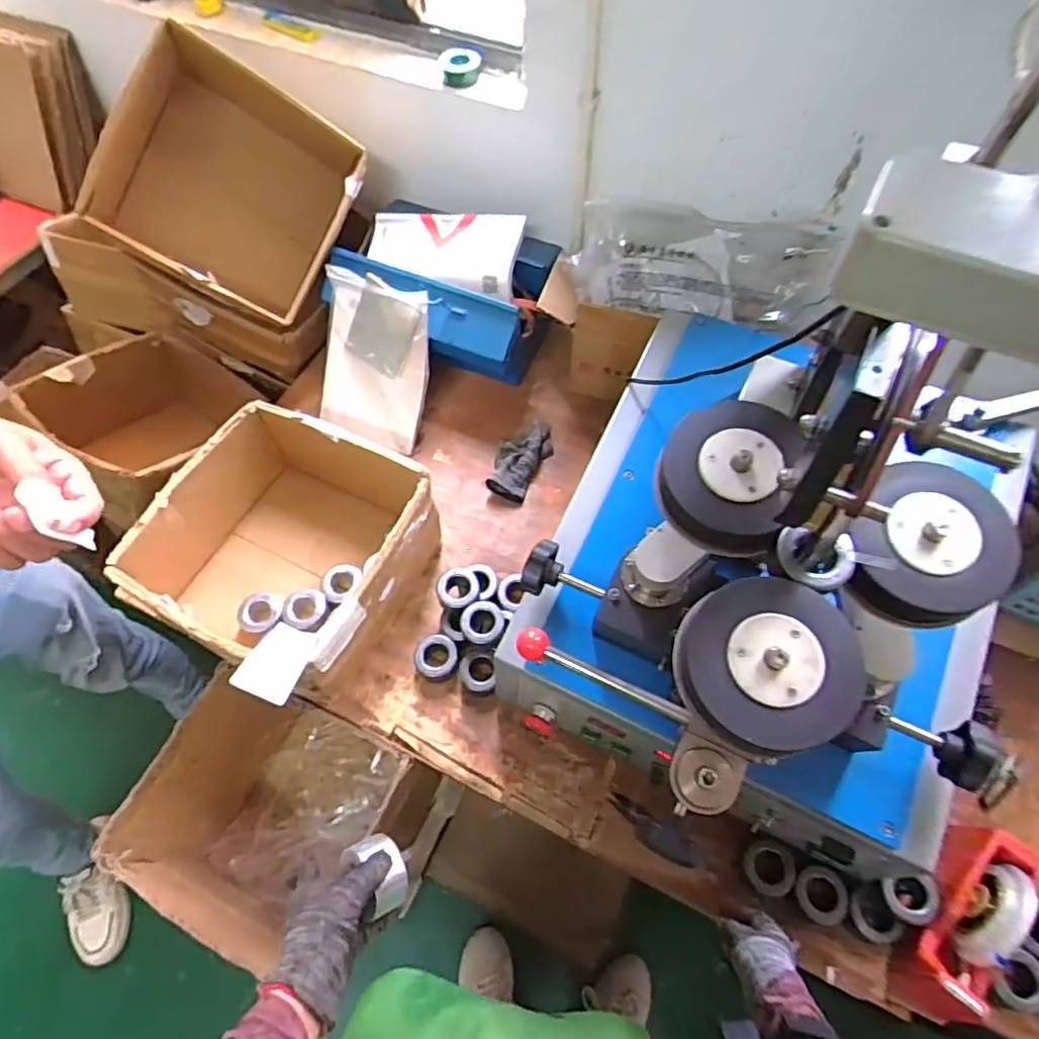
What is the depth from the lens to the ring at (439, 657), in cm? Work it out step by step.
Edge pixels: (436, 633), (436, 682)
Real size across the view ≈ 7.0 cm
Size in the image = 682 - 633 = 49 px
Focal length ≈ 620 px
Distance = focal length · real size / size in the image = 620 · 7.0 / 49 = 88.6 cm
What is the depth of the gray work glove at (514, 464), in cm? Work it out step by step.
Edge pixels: (542, 423), (497, 497)
Real size across the view ≈ 14.8 cm
Size in the image = √((542 - 497)² + (497 - 423)²) = 87 px
Distance = focal length · real size / size in the image = 620 · 14.8 / 87 = 105.5 cm
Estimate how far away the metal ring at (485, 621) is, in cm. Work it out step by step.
Edge pixels: (459, 623), (506, 623)
Real size across the view ≈ 6.6 cm
Size in the image = 506 - 459 = 47 px
Distance = focal length · real size / size in the image = 620 · 6.6 / 47 = 87.1 cm
